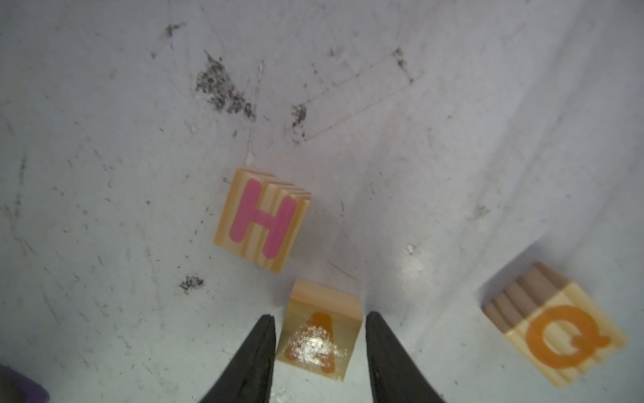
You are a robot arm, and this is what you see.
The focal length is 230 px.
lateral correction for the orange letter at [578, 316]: right
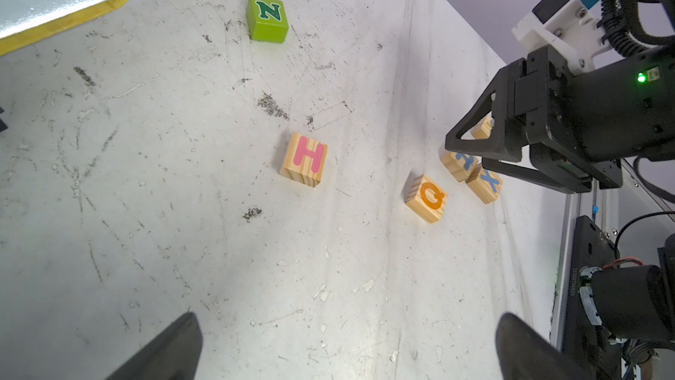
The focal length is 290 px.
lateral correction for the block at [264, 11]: left
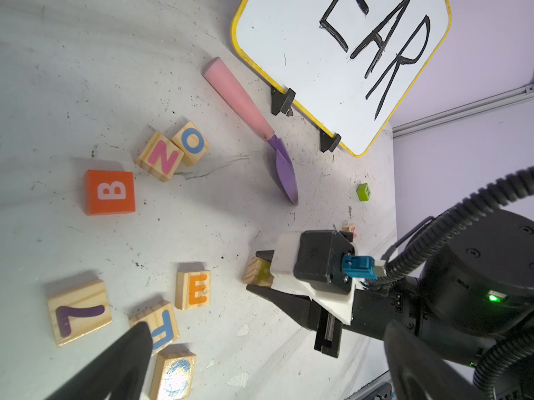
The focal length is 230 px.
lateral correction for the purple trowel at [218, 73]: left
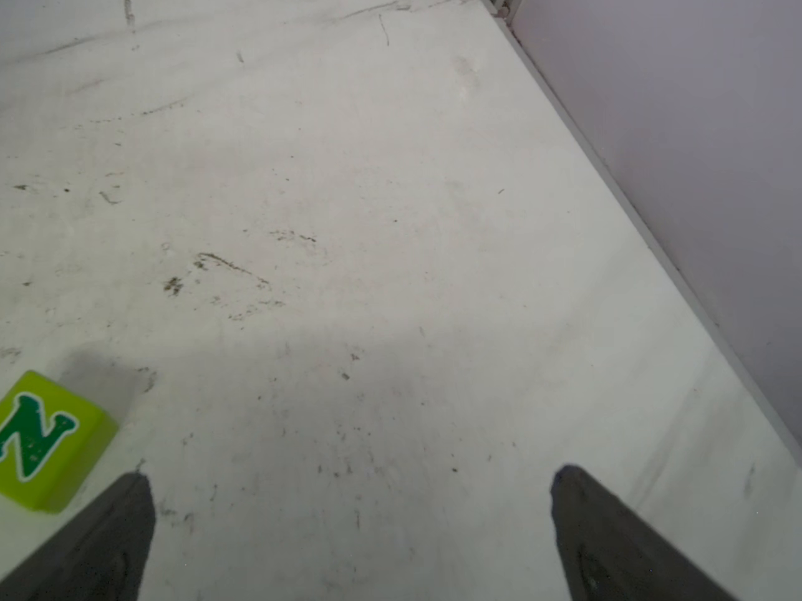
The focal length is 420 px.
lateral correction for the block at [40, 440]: left
